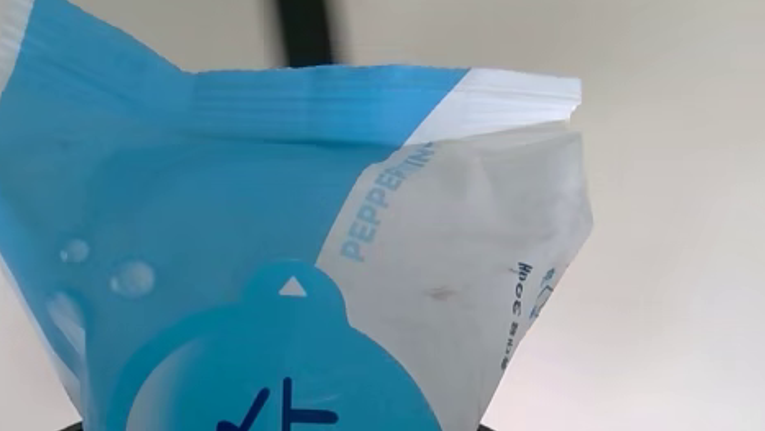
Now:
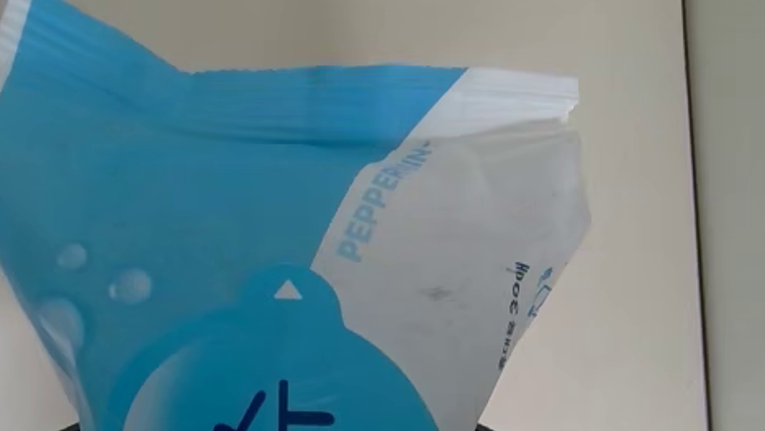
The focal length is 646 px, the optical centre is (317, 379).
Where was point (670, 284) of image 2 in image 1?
out of view
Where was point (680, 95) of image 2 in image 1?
out of view
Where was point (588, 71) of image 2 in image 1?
out of view
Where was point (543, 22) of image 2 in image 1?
out of view
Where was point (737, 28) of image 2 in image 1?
out of view
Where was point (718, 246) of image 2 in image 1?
out of view
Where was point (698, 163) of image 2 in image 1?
out of view
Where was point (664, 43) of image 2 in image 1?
out of view
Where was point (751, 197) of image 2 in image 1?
out of view
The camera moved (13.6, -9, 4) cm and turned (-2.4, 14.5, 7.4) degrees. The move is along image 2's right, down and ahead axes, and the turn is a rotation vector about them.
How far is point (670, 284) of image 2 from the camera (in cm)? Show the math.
Match in image 1: out of view, so can't triangulate
Estimated depth: about 18.8 cm
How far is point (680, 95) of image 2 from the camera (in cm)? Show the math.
Match in image 1: out of view, so can't triangulate
Estimated depth: about 17.6 cm
